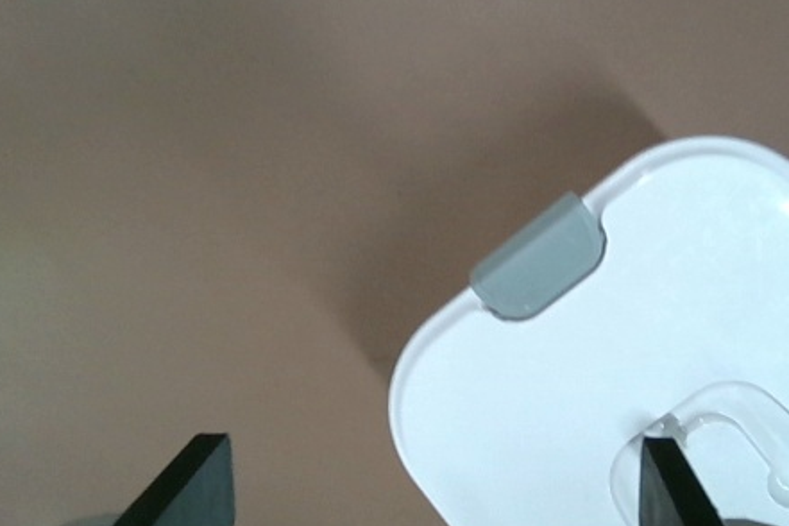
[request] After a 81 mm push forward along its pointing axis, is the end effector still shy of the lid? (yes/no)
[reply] yes
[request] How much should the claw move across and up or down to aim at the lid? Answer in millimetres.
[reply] right: 110 mm, up: 8 mm
